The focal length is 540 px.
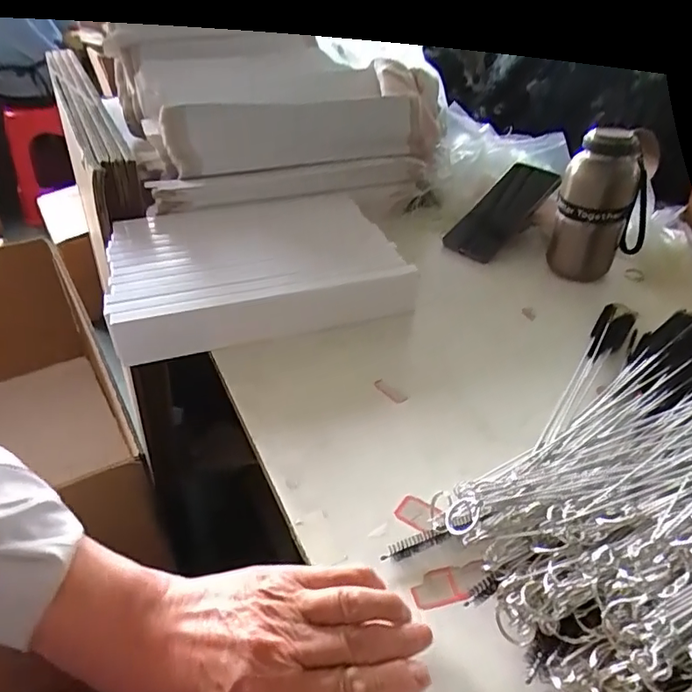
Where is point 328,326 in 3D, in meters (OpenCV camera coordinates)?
(-0.019, -0.020, 0.559)

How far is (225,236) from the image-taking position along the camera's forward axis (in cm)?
79.0

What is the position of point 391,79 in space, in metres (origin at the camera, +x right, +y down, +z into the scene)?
(0.066, -0.381, 0.771)

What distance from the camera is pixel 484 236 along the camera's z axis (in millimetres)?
671

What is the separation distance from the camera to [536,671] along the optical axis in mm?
286

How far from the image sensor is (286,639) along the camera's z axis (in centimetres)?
26.9

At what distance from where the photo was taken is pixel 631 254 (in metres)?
0.614

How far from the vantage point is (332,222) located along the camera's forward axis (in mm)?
832

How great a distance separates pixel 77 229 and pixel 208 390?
3.410 ft

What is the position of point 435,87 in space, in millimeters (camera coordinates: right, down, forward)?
(135, -388, 808)

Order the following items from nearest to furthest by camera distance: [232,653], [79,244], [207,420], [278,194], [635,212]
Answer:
[232,653] < [635,212] < [278,194] < [207,420] < [79,244]

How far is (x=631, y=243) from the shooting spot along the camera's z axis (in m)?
0.602

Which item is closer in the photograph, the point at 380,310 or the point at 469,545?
the point at 469,545

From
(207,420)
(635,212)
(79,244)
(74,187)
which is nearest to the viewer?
(635,212)

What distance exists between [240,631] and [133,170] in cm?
66.6

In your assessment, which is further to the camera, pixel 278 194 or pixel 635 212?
pixel 278 194

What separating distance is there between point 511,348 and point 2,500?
453mm

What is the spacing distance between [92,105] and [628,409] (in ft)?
3.462

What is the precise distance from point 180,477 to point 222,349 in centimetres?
66.6

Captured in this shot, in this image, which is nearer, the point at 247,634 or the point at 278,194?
the point at 247,634

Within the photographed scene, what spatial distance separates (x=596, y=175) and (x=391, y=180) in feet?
0.951

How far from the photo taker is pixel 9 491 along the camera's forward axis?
0.302 meters

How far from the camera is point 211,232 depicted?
30.39 inches
